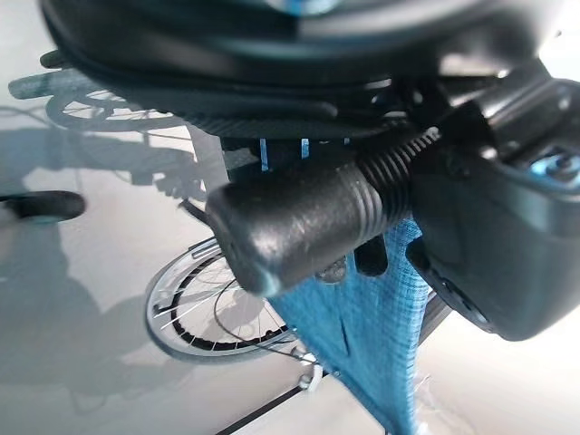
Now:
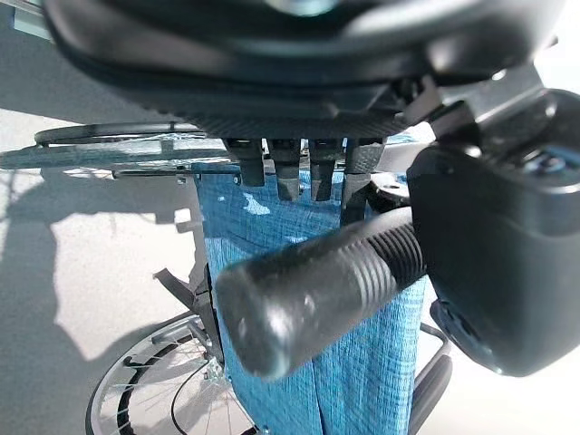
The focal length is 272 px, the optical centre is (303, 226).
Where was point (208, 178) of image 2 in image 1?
hidden
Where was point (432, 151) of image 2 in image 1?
on the gripper
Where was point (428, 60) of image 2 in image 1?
on the gripper
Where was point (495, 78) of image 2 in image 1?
on the gripper
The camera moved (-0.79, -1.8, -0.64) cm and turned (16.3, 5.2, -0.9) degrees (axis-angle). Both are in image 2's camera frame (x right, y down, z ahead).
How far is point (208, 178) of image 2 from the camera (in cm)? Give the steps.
In image 1: hidden, so can't triangulate
Estimated depth ≈ 40.1 cm
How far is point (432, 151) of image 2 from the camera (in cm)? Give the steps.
In image 1: it moves with the camera, so can't triangulate
Estimated depth ≈ 6.6 cm
